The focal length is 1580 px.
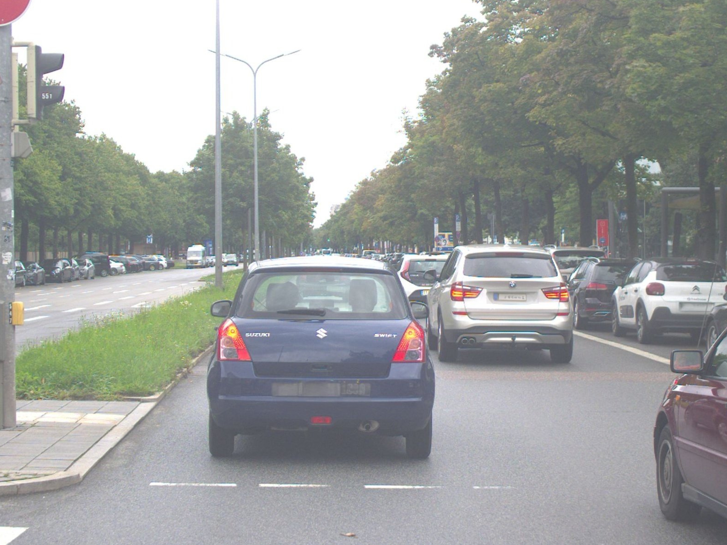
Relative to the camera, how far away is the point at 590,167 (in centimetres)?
4946

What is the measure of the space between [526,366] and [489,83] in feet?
89.7

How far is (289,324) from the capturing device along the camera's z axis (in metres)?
10.8

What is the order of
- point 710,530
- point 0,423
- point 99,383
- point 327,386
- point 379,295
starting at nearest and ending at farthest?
point 710,530
point 327,386
point 379,295
point 0,423
point 99,383

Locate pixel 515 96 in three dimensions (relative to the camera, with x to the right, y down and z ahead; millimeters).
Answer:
(4464, -5155, 46365)

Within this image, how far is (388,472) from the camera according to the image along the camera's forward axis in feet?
37.0

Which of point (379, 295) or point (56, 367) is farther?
point (56, 367)

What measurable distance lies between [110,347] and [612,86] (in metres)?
17.9

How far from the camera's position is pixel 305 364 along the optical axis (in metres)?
10.8

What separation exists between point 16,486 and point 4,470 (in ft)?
3.07

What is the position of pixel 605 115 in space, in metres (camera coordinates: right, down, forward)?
(6.28, -4.05, 41.03)

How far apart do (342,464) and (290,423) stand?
731mm

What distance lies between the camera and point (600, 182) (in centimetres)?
4899

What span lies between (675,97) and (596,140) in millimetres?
15867

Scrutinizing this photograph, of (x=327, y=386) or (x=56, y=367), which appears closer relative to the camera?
(x=327, y=386)

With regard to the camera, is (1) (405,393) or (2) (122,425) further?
(2) (122,425)

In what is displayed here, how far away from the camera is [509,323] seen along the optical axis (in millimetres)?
20863

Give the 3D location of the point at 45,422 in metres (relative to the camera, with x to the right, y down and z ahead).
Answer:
(-2.72, 1.28, 13.43)

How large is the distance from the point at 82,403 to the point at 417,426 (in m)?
5.22

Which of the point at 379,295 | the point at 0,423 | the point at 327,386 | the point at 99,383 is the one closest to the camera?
the point at 327,386

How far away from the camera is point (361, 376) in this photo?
10835mm

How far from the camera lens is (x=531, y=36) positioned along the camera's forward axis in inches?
1823

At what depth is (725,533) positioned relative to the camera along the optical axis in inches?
328
